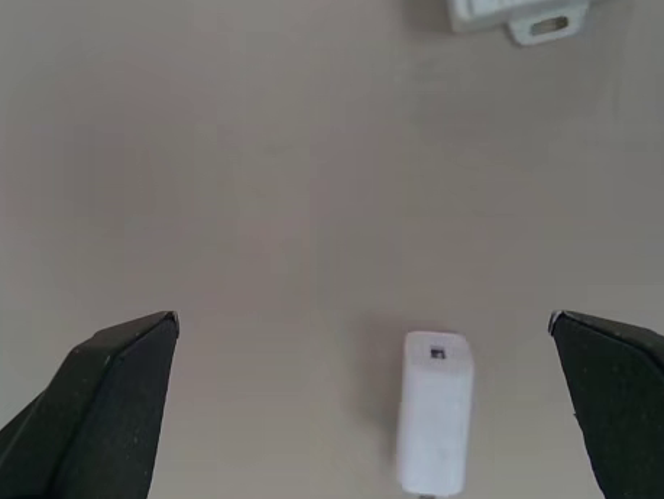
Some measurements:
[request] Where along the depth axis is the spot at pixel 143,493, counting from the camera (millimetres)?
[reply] Approximately 81 mm.
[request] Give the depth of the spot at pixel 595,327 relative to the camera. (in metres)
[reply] The spot at pixel 595,327 sits about 0.091 m away.
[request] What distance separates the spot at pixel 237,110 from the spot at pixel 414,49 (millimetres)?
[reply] 62 mm or so.
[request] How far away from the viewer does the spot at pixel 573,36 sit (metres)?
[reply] Looks like 0.178 m.
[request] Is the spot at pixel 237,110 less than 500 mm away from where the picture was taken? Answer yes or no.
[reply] Yes
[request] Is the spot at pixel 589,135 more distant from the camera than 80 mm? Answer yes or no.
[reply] Yes
